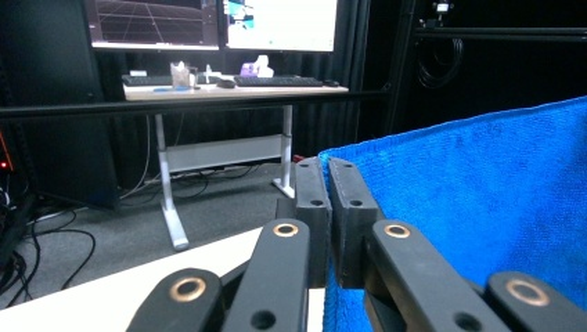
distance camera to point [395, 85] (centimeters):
144.8
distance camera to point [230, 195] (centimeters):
191.7
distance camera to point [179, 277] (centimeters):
5.8
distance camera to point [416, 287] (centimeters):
5.5
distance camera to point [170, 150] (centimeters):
159.3
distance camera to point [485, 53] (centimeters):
120.3
